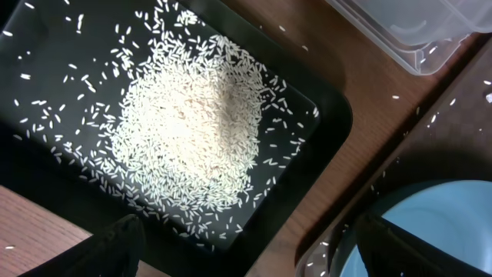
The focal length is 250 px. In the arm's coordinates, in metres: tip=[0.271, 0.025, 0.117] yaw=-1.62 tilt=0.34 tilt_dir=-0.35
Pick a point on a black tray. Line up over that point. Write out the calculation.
Black tray: at (327, 111)
Where the gripper would land: (232, 159)
Offset right in the picture ≈ 0.081 m
Offset up in the picture ≈ 0.041 m
Picture right, in the arm's axes = (cos(yaw), sin(yaw)) = (cos(-1.62), sin(-1.62)) = (-0.049, -0.999)
Picture up, in the arm's axes = (-sin(yaw), cos(yaw)) = (0.999, -0.049)
Move = offset right × picture right + offset up × picture up = 0.081 × (-0.049, -0.999) + 0.041 × (0.999, -0.049) = (0.037, -0.083) m
New position = tip + move = (0.271, 0.025) + (0.037, -0.083) = (0.308, -0.058) m
Length of the move = √(0.037² + (-0.083)²) = 0.091 m
Lined up before the move (within 0.02 m)? 0.091 ≥ 0.02, so no
